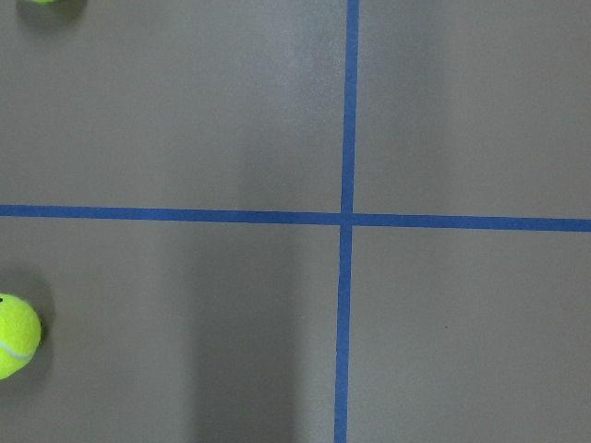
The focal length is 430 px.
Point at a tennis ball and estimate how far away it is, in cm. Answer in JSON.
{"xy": [19, 320], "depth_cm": 32.8}
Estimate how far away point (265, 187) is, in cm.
36.0
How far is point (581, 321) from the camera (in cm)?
33.3
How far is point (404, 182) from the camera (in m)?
0.351
